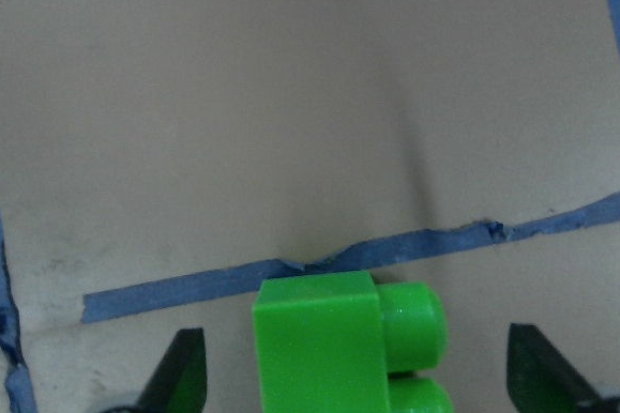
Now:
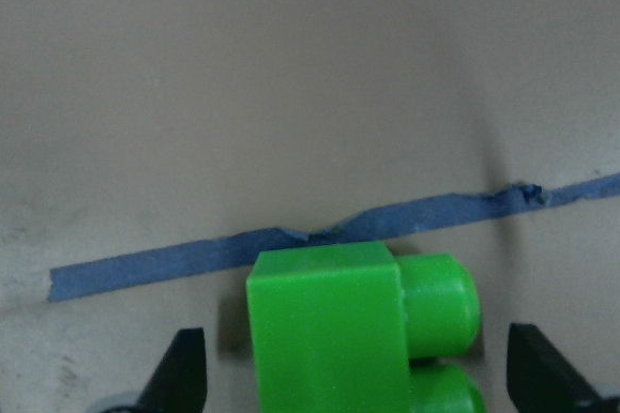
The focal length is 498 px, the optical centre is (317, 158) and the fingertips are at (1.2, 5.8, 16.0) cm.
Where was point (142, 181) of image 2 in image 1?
[162, 219]
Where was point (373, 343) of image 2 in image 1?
[357, 359]
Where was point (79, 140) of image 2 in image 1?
[108, 185]
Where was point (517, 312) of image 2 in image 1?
[483, 332]
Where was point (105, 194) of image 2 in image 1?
[130, 230]
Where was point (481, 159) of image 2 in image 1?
[451, 200]
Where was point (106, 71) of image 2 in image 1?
[130, 126]
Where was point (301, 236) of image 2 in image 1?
[298, 267]
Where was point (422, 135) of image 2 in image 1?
[400, 179]
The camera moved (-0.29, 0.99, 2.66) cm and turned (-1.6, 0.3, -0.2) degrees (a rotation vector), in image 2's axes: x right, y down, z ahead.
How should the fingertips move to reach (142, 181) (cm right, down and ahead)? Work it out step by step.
Same point in image 1: (162, 219)
Lens distortion: small
Without the rotation = (162, 219) rotated by (1.6, -0.3, 0.2) degrees = (159, 204)
Shift in y = 204 - 181 = 23 px
Pixels from centre = 204 - 158 = 46 px
Depth = (focal length * move down - pixels from centre * move ahead) / shift = (498 * 0.99 - 46 * 2.66) / 23 = (493.02 - 122.36) / 23 = 370.66 / 23 = 16.1 cm
Right of the camera = (x - centre x) * depth / focal length = (142 - 317) * 16.1 / 498 = -5.7 cm
Down from the camera = (y - centre y) * depth / focal length = (181 - 158) * 16.1 / 498 = 0.7 cm
From the fingertips = (right, down, depth) - fingertips = (-5.7, 0.7, 16.1) - (1.2, 5.8, 16.0) = (-6.9, -5.1, 0.1) cm
Between the fingers? no
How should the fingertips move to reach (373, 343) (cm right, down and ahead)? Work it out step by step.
Same point in image 1: (357, 359)
Lens distortion: small
Without the rotation = (357, 359) rotated by (1.6, -0.3, 0.2) degrees = (353, 343)
Shift in x = 353 - 373 = -20 px
Pixels from centre = 353 - 317 = 36 px
Depth = (focal length * move right - pixels from centre * move ahead) / shift = (498 * (-0.29) - 36 * 2.66) / (-20) = (-144.42 - 95.76) / (-20) = -240.18 / (-20) = 12.0 cm
Right of the camera = (x - centre x) * depth / focal length = (373 - 317) * 12.0 / 498 = 1.3 cm
Down from the camera = (y - centre y) * depth / focal length = (343 - 158) * 12.0 / 498 = 4.5 cm
From the fingertips = (right, down, depth) - fingertips = (1.3, 4.5, 12.0) - (1.2, 5.8, 16.0) = (0.1, -1.3, -4.0) cm
Between the fingers? maybe
